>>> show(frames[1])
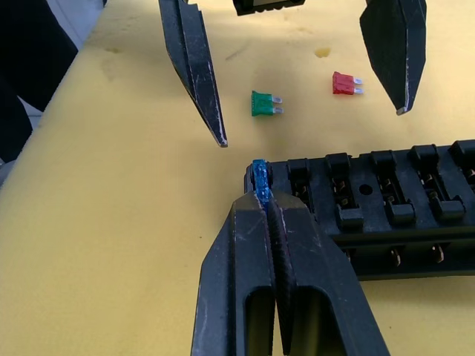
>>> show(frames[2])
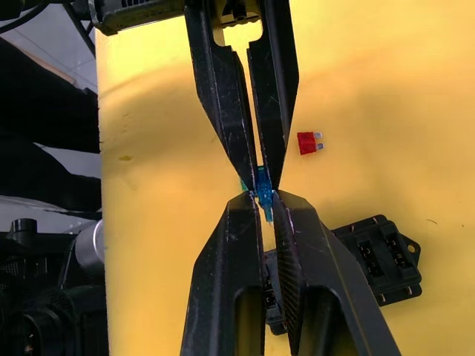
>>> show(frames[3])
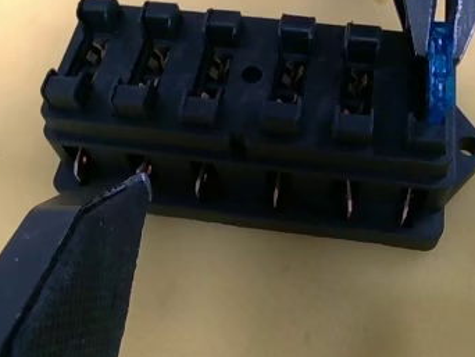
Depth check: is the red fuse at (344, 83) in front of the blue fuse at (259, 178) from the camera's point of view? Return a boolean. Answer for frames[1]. false
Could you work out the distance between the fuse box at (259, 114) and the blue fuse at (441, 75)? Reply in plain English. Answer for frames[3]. I get 1.6 inches.
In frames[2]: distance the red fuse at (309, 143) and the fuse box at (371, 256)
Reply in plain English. About 3.5 inches, straight-line.
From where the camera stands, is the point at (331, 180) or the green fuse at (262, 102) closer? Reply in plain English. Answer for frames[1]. That would be the point at (331, 180).
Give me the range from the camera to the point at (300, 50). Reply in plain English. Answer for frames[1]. Somewhere near 8.8 inches.
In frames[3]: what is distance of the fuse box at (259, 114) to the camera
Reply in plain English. Roughly 4.8 inches from the viewpoint.
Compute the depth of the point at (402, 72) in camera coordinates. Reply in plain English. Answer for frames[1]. Roughly 4.5 inches from the viewpoint.
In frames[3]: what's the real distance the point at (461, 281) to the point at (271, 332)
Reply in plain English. The distance is about 1.9 inches.
